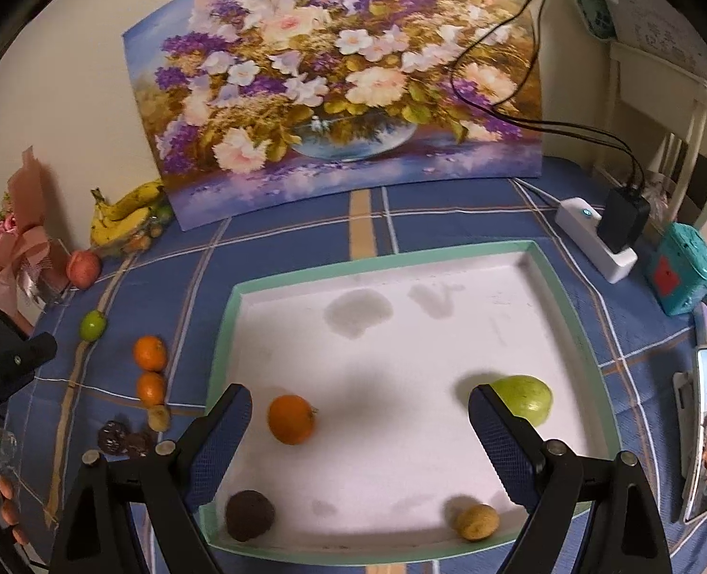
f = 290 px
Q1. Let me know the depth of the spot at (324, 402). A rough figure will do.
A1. Approximately 21 cm.

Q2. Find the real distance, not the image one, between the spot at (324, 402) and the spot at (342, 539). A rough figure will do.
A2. Approximately 11 cm.

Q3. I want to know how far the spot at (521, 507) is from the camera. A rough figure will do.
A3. Approximately 13 cm.

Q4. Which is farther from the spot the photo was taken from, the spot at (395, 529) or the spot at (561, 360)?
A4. The spot at (561, 360).

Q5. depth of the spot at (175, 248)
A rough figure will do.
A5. Approximately 40 cm.

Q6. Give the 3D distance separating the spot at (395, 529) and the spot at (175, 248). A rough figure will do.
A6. Approximately 46 cm.

